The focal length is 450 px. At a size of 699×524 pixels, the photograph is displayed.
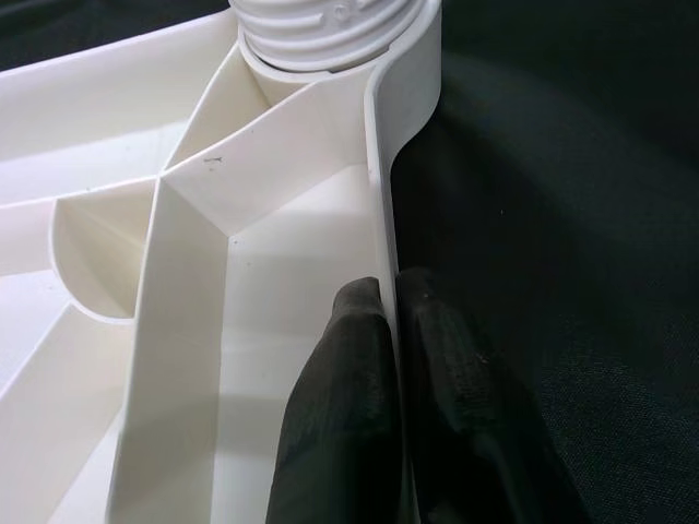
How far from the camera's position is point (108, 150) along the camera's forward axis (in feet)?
0.672

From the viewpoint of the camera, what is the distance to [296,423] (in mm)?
60

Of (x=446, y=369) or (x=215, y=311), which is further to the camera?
(x=215, y=311)

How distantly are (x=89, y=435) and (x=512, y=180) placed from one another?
14.5 cm

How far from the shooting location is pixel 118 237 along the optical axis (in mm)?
150

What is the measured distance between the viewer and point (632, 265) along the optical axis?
11.3 centimetres

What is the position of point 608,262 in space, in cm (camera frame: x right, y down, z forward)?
(6.6, -0.1, 11.5)

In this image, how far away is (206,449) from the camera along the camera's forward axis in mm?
125

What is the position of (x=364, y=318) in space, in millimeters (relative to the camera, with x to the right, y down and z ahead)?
(2, 8, 70)

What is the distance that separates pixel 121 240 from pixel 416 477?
0.416 ft

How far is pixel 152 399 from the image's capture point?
0.113m

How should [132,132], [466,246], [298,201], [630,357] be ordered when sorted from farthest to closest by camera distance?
[132,132] > [298,201] > [466,246] > [630,357]

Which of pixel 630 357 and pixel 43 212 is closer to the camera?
pixel 630 357

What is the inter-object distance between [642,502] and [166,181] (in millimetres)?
147

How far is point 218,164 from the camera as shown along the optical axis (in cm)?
13.8

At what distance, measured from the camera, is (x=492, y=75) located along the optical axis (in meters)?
0.150

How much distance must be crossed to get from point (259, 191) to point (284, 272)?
0.095 feet

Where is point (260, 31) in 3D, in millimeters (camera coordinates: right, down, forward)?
(-25, -64, 119)

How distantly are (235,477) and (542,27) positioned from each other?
0.571 feet

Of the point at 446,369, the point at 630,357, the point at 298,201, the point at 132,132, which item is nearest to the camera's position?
the point at 446,369

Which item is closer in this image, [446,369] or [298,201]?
[446,369]

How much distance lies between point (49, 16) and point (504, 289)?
0.945ft

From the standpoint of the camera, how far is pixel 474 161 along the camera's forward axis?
0.140 m
